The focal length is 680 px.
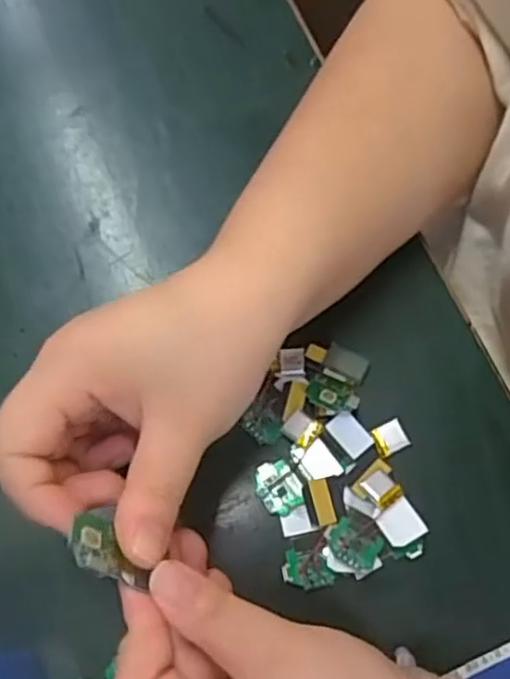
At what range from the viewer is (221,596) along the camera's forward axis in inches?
8.81

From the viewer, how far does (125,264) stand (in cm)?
36.4

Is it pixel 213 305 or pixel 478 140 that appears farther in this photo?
pixel 478 140

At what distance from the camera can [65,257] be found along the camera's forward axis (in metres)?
0.36

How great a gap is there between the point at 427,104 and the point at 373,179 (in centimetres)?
4.6

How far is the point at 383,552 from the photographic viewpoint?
305 millimetres

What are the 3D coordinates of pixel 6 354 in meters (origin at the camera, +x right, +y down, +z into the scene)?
(-0.121, 0.010, 0.342)

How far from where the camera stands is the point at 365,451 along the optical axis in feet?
1.06

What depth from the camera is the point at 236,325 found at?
0.855 feet

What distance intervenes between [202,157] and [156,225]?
1.93 inches

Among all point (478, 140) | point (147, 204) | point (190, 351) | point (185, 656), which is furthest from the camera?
point (147, 204)

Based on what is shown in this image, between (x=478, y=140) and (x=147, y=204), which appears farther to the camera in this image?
(x=147, y=204)

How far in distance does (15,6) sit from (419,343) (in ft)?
1.02

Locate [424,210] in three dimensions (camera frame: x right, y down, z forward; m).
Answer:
(0.081, -0.059, 0.328)

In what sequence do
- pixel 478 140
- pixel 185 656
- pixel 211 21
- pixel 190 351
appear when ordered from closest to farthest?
pixel 185 656
pixel 190 351
pixel 478 140
pixel 211 21

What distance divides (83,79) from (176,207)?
96mm

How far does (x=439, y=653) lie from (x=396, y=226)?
0.20 metres

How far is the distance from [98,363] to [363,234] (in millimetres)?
134

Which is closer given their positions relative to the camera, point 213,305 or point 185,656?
point 185,656

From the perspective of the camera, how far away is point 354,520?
1.007ft

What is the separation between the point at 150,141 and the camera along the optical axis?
0.39 meters

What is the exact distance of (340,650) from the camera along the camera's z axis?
0.22 m

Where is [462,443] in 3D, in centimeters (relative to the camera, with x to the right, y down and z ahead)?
(10.1, 5.2, 32.4)
